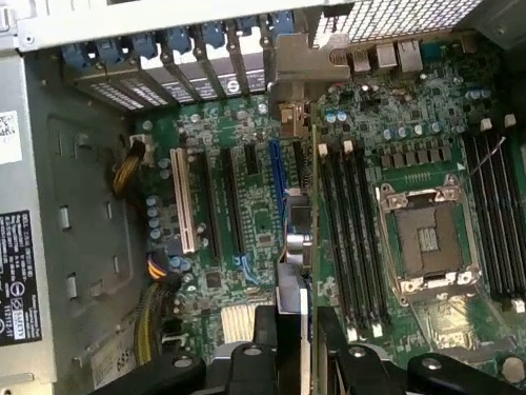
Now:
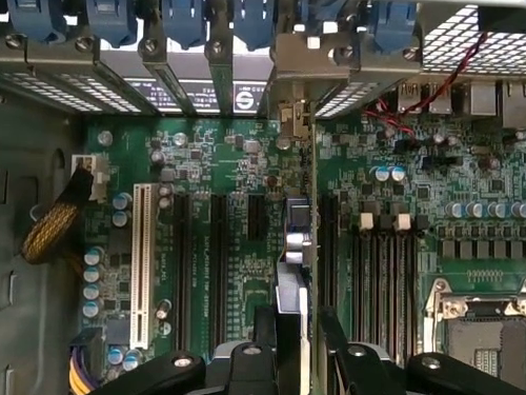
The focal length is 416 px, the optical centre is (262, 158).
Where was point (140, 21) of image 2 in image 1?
[158, 44]
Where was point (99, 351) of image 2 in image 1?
[165, 259]
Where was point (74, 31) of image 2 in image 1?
[127, 55]
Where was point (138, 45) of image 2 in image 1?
[159, 56]
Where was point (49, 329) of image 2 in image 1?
[132, 245]
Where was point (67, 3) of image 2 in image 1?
[122, 43]
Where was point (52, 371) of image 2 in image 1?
[138, 267]
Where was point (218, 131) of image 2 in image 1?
[219, 109]
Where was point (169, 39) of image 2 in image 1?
[174, 51]
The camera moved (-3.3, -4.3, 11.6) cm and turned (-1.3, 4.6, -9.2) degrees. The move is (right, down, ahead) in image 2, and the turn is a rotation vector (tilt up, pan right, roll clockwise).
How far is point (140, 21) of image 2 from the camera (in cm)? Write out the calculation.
Match in image 1: (158, 44)
Lens distortion: small
Corrected for the turn = (158, 44) rotated by (1.3, -4.6, 9.2) degrees = (142, 13)
Parallax in y = 13 − 21 = -8 px, too small to triangulate
Depth by eye ≈ 12.5 cm
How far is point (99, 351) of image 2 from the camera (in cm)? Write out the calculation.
Match in image 1: (165, 259)
Lens distortion: small
Corrected for the turn = (165, 259) rotated by (1.3, -4.6, 9.2) degrees = (115, 232)
Parallax in y = 232 − 351 = -119 px
Pixels from centre = 232 − 158 = 74 px
Depth = (focal length × move down − pixels from centre × move ahead) ÷ parallax = (416 × (-4.3) − 74 × 11.6) ÷ (-119) = (-1788.8 − 858.4) ÷ (-119) = -2647.2 ÷ (-119) = 22.2 cm
